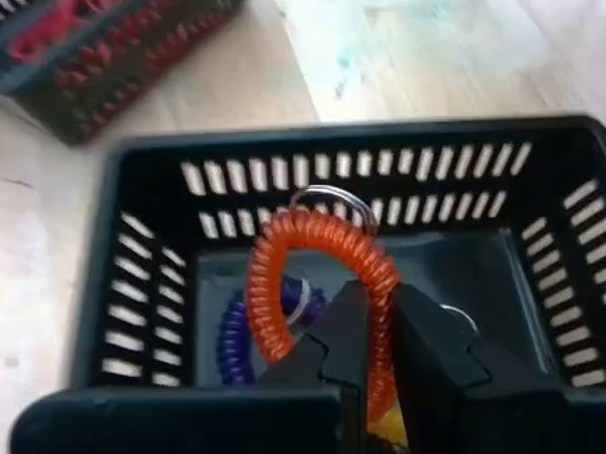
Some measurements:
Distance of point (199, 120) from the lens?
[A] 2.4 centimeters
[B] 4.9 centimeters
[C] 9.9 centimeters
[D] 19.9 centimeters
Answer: D
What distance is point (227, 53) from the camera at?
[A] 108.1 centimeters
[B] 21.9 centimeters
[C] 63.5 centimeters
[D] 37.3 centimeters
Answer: B
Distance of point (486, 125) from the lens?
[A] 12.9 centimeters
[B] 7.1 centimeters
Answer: A
